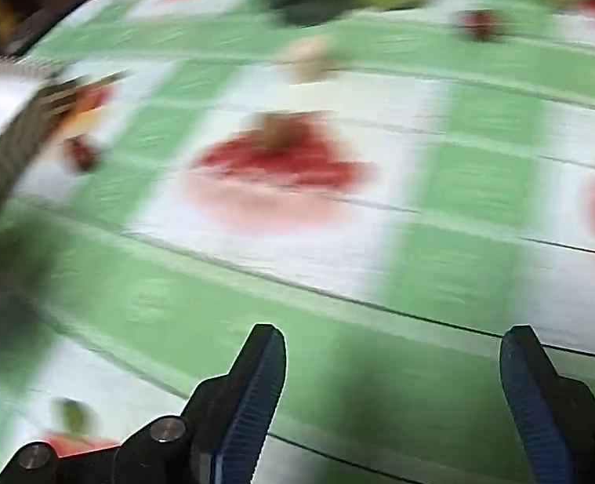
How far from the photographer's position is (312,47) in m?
0.264

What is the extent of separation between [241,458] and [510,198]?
166 mm

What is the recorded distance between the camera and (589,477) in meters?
0.061

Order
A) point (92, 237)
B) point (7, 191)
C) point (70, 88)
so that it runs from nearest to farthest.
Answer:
point (92, 237), point (7, 191), point (70, 88)

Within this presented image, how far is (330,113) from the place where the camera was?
256mm

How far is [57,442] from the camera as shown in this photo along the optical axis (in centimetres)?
18.1

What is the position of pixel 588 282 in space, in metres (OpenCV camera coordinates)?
(0.114, 0.018, 0.165)

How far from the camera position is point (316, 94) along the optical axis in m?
0.268

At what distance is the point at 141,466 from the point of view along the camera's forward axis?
0.235 ft

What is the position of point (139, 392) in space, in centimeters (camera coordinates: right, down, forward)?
(-6.7, 6.2, 18.8)

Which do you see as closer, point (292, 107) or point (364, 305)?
point (364, 305)

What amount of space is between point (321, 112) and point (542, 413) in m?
0.210

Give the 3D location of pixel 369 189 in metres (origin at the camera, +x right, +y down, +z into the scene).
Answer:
(0.033, -0.024, 0.219)

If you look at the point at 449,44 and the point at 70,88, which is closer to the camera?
the point at 449,44

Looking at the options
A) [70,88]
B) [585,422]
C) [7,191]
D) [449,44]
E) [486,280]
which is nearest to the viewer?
[585,422]

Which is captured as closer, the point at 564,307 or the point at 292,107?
the point at 564,307

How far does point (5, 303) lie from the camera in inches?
9.31

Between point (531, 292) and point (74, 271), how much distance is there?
0.220 m

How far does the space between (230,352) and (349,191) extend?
0.296 feet

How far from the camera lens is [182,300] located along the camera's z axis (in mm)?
210

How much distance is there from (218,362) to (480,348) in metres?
0.101

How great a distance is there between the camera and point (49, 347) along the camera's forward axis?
212 millimetres

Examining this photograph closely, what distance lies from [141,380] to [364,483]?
100 millimetres
